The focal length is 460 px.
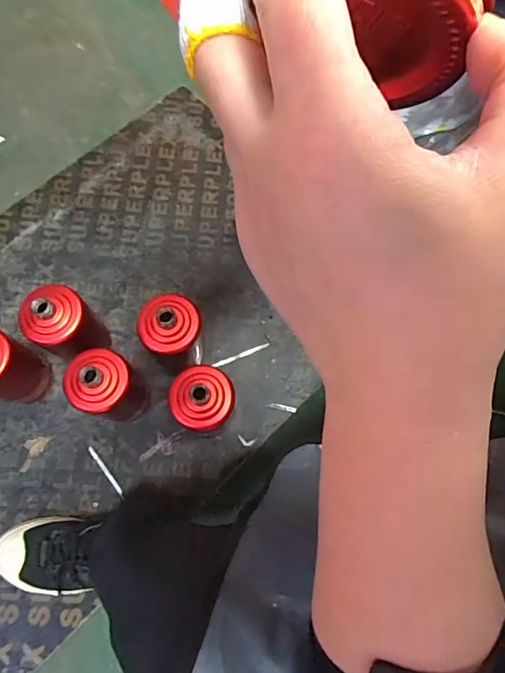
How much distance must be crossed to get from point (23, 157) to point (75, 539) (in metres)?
0.797

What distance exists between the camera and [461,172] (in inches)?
4.49

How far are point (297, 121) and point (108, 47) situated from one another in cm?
117.2

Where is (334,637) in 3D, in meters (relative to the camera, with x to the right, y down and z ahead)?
(0.027, 0.097, 0.147)

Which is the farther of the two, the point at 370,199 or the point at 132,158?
the point at 132,158

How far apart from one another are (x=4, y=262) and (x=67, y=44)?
624 mm

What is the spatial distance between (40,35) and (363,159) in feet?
4.330

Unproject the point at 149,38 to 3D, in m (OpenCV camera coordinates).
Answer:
(-0.242, -0.704, 1.073)

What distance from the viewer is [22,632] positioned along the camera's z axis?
62.7cm

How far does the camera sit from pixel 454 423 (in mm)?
125

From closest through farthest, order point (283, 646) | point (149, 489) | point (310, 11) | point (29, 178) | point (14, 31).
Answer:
point (310, 11)
point (283, 646)
point (149, 489)
point (29, 178)
point (14, 31)

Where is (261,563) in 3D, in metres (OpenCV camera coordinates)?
(0.005, 0.121, 0.242)

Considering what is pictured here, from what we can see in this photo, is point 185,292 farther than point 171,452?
Yes

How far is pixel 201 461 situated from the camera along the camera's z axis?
2.310 ft

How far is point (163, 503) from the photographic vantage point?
678mm

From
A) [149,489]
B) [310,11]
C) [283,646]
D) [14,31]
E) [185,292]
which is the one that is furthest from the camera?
[14,31]

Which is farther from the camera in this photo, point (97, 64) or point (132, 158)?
point (97, 64)

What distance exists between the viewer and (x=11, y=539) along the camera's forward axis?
620 mm

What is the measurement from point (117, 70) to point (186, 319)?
0.777m

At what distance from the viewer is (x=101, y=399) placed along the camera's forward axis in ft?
1.830

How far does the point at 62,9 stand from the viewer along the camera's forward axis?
3.751 ft

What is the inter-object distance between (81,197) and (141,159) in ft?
0.429

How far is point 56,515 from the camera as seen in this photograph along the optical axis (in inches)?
26.17
